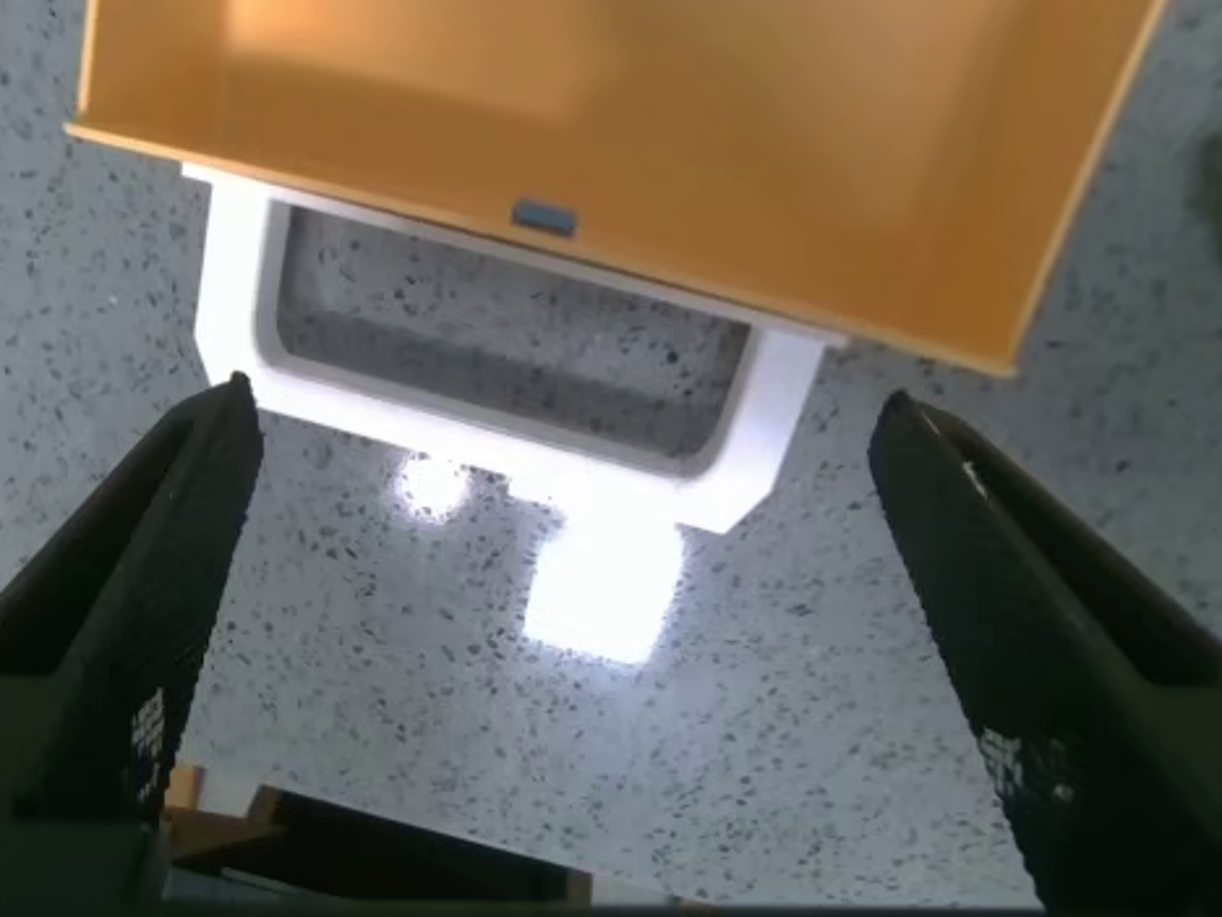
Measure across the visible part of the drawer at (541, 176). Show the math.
Real span ≈ 18.2 cm
Opposite edges: (194, 176), (1090, 176)
Apparent span = 1090 − 194 = 896 px
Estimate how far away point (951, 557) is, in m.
0.105
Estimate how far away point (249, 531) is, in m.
0.260
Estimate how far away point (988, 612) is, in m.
0.097
